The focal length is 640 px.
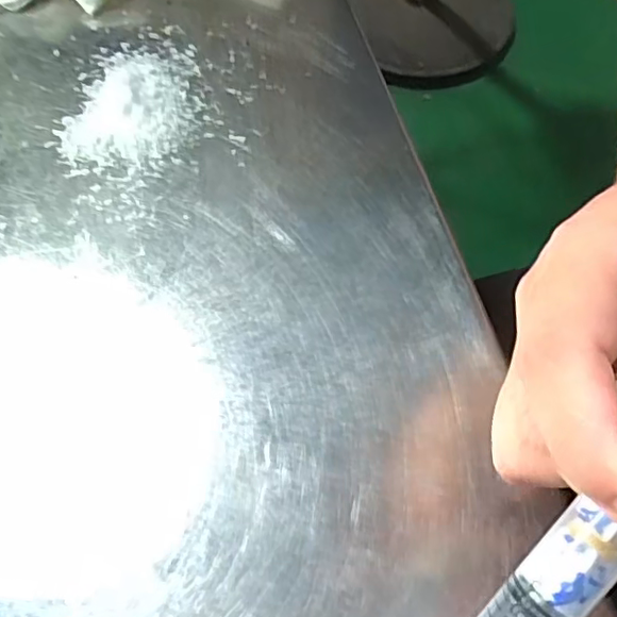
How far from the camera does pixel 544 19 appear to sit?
1.207 metres

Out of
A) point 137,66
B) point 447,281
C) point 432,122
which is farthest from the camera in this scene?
point 432,122

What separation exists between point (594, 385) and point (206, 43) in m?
0.254

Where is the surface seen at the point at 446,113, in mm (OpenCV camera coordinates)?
(249, -354, 1134)

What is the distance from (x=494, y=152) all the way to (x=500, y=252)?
7.25 inches

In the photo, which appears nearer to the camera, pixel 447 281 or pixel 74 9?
pixel 447 281

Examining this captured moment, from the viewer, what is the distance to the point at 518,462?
0.594 feet

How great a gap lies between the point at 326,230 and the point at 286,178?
0.102 ft

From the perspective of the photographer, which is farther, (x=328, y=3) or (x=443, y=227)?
(x=328, y=3)

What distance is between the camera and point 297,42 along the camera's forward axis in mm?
313

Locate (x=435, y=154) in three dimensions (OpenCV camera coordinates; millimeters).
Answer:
(227, -275, 1121)

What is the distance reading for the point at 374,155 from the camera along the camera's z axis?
0.286 meters

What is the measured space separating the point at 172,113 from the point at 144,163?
3.0 centimetres

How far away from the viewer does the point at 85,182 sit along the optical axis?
0.904ft

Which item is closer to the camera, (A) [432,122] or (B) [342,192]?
(B) [342,192]

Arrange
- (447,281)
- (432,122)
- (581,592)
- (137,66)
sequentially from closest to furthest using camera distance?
(581,592) < (447,281) < (137,66) < (432,122)

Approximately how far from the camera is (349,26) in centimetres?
32.2

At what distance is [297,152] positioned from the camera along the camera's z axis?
0.940ft

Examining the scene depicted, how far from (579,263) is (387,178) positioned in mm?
140

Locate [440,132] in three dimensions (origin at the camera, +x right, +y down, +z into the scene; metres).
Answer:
(0.239, -0.318, 1.131)

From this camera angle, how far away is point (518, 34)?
1.189 metres

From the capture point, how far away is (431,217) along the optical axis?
27.8cm

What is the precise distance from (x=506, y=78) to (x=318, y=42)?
99.3 cm
